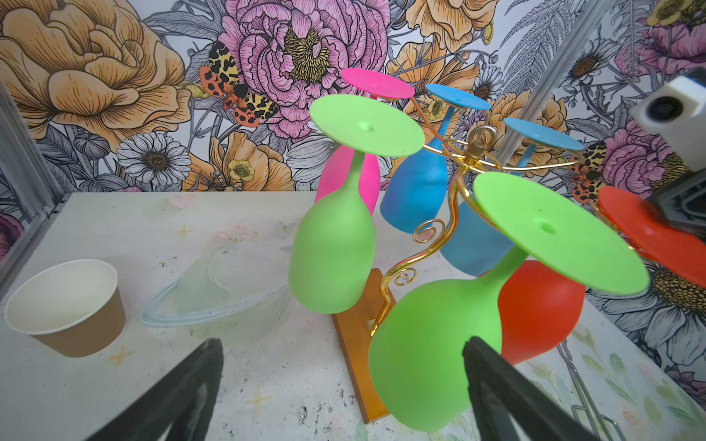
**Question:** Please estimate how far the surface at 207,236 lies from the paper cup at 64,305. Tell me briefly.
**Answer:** 8.2 inches

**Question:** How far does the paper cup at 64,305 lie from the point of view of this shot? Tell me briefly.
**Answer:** About 12.0 inches.

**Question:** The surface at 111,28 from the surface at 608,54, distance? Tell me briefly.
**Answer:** Close to 42.2 inches.

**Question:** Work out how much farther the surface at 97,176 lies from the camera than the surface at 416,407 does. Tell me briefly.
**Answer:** About 13.5 inches further away.

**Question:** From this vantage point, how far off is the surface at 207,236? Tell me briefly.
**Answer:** Roughly 19.3 inches from the viewpoint.

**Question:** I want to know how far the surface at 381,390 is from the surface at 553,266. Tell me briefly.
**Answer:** Looks like 5.9 inches.

